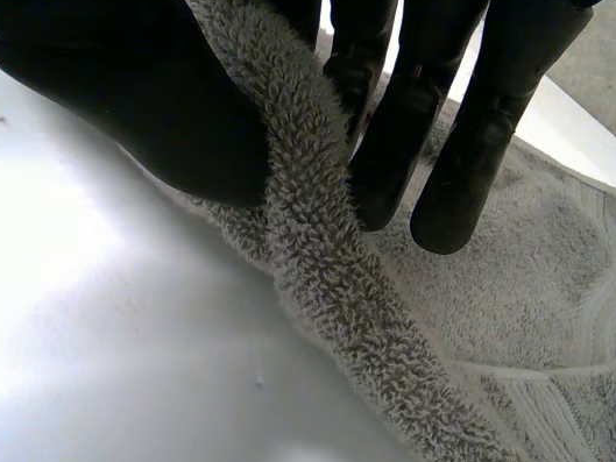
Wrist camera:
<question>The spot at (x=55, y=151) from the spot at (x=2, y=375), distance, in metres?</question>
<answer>The distance is about 0.088m.</answer>
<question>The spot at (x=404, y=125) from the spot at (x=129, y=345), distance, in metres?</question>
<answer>The distance is about 0.106m.</answer>
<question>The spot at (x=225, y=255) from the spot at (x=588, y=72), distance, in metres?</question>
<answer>The distance is about 0.648m.</answer>
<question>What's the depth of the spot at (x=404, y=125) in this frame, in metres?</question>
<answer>It's roughly 0.129m from the lens.</answer>
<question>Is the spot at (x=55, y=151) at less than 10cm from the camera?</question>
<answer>no</answer>
